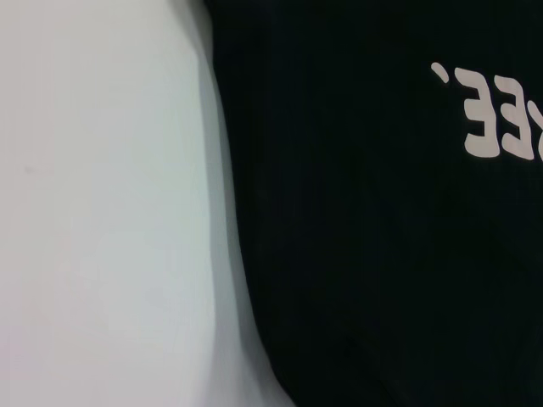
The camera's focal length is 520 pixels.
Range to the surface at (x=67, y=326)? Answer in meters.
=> 0.160 m.
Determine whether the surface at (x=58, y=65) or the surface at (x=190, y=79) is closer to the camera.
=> The surface at (x=58, y=65).
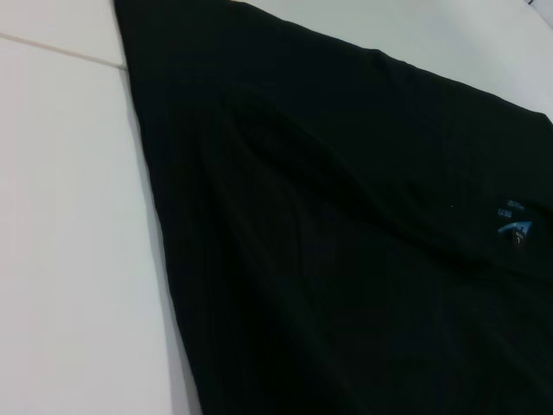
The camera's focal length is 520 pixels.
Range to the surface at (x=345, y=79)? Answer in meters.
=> 0.433 m.
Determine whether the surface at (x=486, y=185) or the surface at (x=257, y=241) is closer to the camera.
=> The surface at (x=257, y=241).
